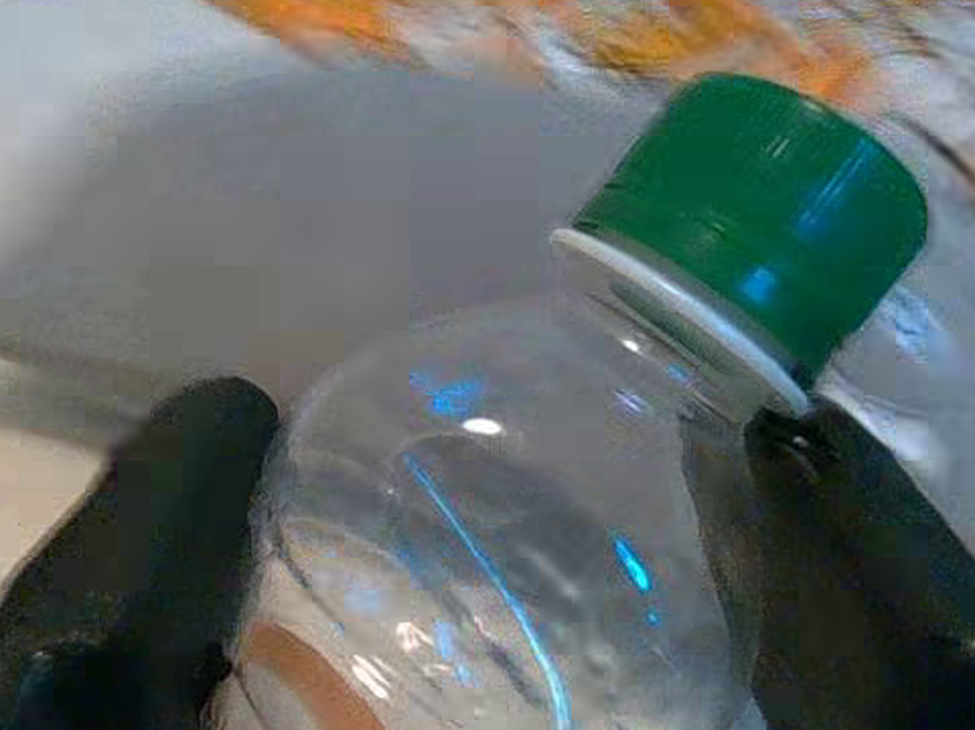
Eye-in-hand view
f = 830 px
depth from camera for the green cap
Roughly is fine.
About 7 cm.
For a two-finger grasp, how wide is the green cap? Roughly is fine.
About 3 cm.
